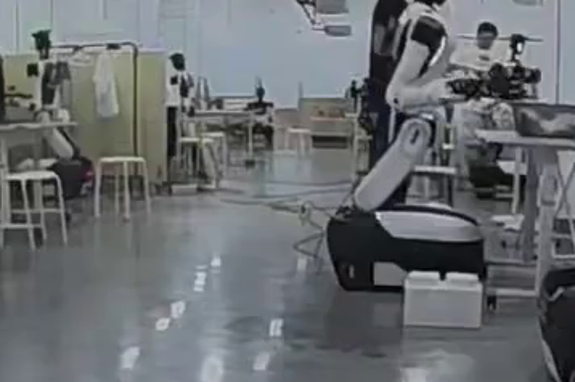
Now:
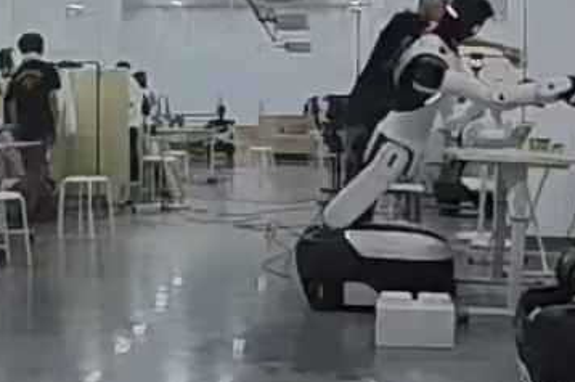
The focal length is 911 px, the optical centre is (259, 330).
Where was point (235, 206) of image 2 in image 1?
[272, 187]
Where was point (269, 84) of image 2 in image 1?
[308, 67]
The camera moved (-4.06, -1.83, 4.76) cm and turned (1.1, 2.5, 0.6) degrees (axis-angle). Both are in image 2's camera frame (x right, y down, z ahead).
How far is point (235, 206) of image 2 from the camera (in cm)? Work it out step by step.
Match in image 1: (272, 187)
Lens distortion: small
With the camera's turn undone = (272, 187) rotated by (-1.1, -2.5, -0.6) degrees = (231, 205)
Shift in x = 231 - 235 = -4 px, too small to triangulate
Depth ≈ 679.5 cm
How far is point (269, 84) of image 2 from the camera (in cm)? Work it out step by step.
Match in image 1: (308, 67)
Lens distortion: too large to triangulate
Depth ≈ 701.2 cm
